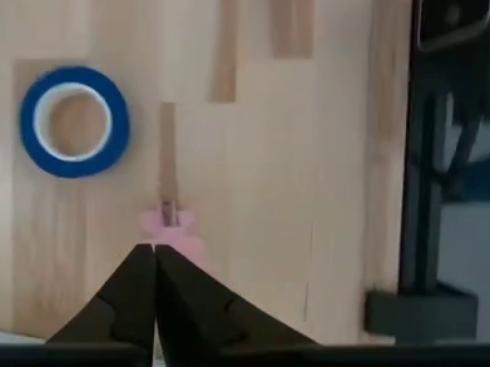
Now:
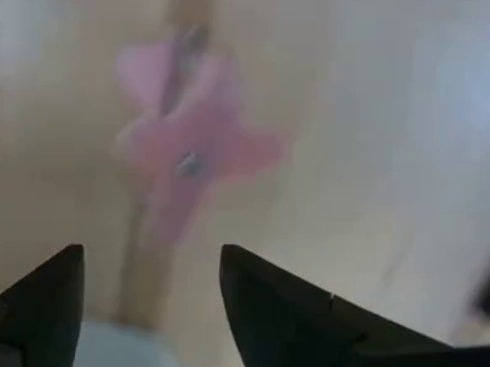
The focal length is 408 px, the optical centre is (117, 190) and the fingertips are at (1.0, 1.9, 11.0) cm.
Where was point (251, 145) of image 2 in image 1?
[208, 251]
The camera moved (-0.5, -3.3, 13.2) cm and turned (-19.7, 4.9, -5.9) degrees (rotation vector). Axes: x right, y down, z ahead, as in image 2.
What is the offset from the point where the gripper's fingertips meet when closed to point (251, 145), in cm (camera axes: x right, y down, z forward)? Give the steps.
Match in image 1: (208, 251)
Lens distortion: small
With the camera's turn undone = (208, 251) rotated by (19.7, -4.9, 5.9) degrees = (173, 117)
Disparity in x = 173 − 251 = -78 px
Pixels from centre = 173 − 117 = 56 px
Depth = (focal length × move right − pixels from centre × move ahead) / disparity = (408 × (-0.5) − 56 × 13.2) / (-78) = (-204 − 739.2) / (-78) = -943.2 / (-78) = 12.1 cm
Right of the camera = (x − centre x) × depth / focal length = (251 − 117) × 12.1 / 408 = 4.0 cm
Down from the camera = (y − centre y) × depth / focal length = (145 − 190) × 12.1 / 408 = -1.3 cm
Offset = (right, down, depth) − fingertips = (4.0, -1.3, 12.1) − (1.0, 1.9, 11.0) = (3.0, -3.2, 1.1) cm
Would closing now pinch that exact spot? no
